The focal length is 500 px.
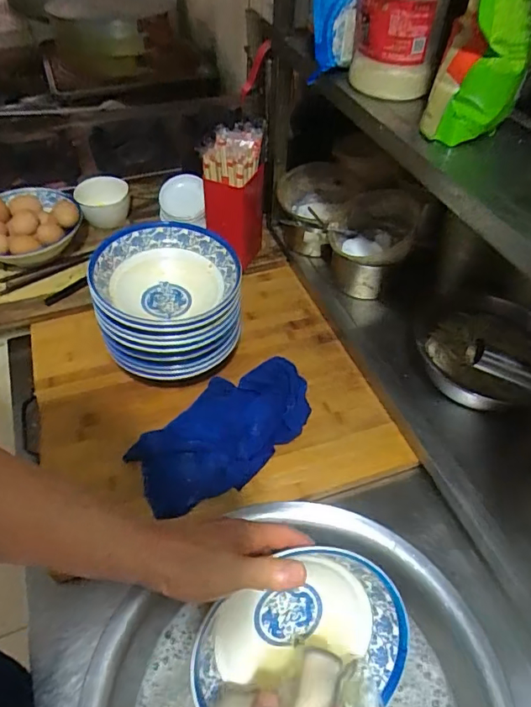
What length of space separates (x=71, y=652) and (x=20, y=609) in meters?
0.619

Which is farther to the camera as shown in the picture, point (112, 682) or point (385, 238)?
point (385, 238)

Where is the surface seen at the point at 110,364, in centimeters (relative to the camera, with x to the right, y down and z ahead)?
(-23.9, 1.8, 77.1)

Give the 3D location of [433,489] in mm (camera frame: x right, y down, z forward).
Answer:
(230, 185, 682)

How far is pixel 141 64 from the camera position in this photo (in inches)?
99.56

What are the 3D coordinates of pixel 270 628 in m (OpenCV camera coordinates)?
(0.005, 0.272, 0.493)

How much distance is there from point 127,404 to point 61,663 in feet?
1.060

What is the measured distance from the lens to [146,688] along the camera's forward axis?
0.475m

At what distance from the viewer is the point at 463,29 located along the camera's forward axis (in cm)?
50.7

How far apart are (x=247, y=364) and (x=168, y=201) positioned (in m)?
0.391

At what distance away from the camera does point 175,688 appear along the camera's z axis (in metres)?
0.479

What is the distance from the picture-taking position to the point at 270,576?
15.79 inches

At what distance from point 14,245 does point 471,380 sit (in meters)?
0.792

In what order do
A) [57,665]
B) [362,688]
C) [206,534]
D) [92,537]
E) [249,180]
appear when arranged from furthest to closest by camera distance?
[249,180] → [57,665] → [362,688] → [206,534] → [92,537]

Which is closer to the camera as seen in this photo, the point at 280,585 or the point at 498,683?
the point at 280,585

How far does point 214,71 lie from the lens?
2133 mm

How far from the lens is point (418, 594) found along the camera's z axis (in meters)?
0.503

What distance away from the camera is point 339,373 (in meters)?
0.778

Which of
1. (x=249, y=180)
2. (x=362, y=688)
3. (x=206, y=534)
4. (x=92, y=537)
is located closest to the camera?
(x=92, y=537)

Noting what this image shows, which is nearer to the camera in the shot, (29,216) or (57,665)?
(57,665)

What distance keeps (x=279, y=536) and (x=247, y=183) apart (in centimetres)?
58.2

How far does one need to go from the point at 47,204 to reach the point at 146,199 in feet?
0.732

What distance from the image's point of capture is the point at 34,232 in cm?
88.2
